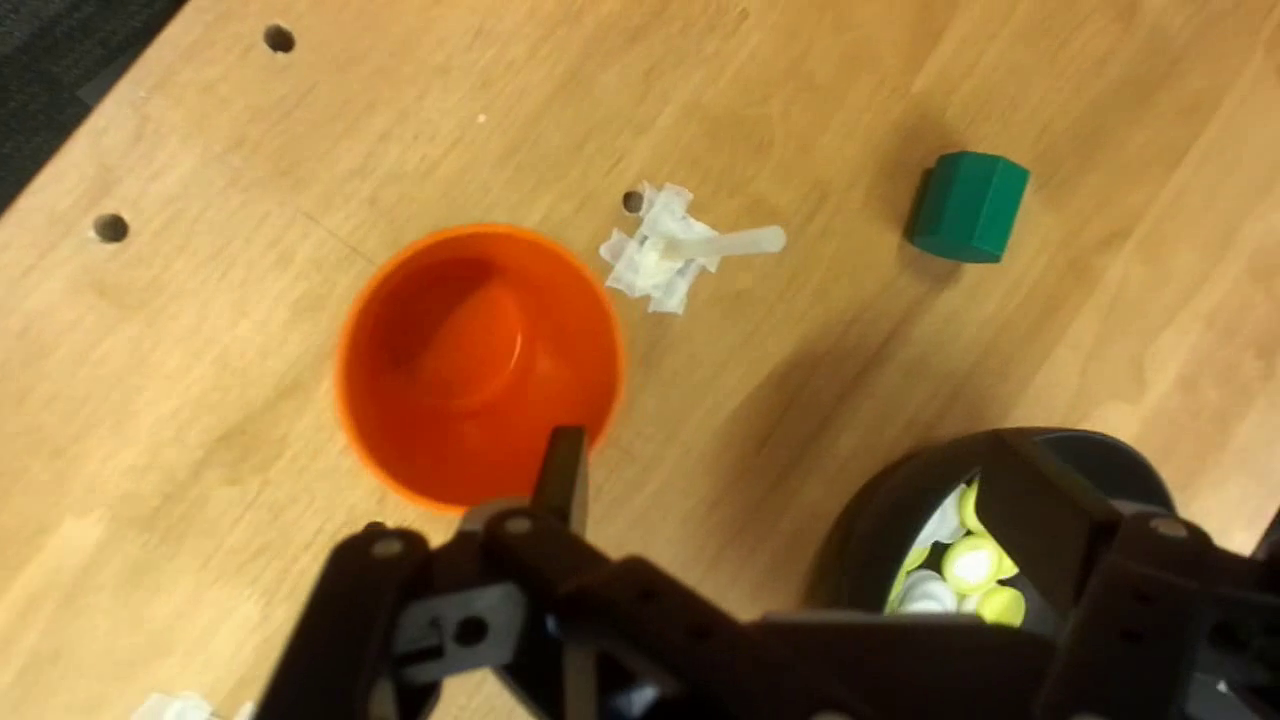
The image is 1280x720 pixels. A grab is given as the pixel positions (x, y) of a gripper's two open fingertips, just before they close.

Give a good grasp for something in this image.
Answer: [[885, 217], [977, 274]]

